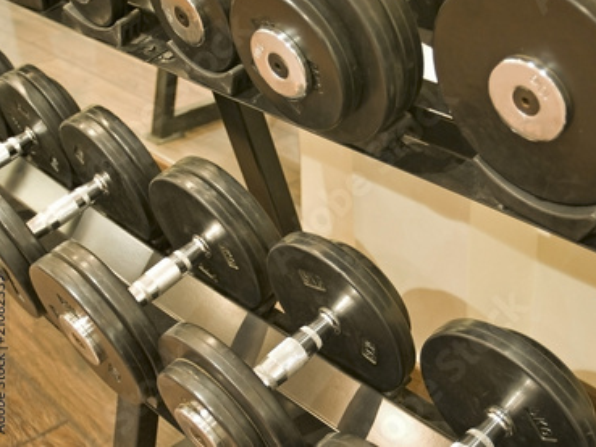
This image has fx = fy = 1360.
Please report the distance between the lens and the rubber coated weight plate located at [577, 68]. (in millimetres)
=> about 1157 millimetres
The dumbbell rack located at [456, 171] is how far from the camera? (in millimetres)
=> about 1361 millimetres
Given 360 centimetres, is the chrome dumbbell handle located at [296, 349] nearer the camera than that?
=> yes
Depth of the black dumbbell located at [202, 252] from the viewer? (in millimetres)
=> about 1642 millimetres
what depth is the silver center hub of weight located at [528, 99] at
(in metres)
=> about 1.191 metres
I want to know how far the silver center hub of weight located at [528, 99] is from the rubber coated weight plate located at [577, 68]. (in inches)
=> about 2.2 inches
